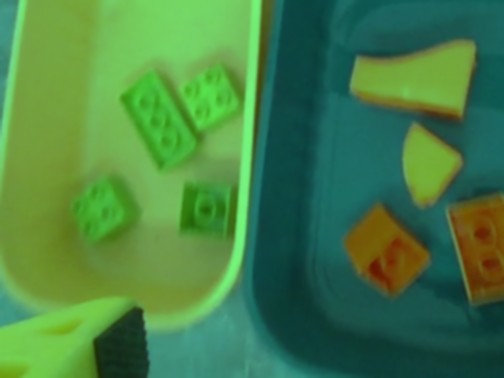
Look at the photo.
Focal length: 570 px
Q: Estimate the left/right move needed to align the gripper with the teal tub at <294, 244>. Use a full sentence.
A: Lining my fingers up with the teal tub at <294, 244> takes a sideways move of 0.8 inches left.
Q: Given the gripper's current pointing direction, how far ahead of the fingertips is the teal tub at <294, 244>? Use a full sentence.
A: The along-axis distance from the fingertips to the teal tub at <294, 244> works out to 7.7 inches.
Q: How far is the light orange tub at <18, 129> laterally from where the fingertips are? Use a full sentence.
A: The off-center distance of the light orange tub at <18, 129> from the gripper centerline is 7.5 inches left.
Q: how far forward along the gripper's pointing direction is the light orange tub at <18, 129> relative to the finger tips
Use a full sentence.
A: For the fingertips to be even with the light orange tub at <18, 129>, the arm must advance 9.4 inches.
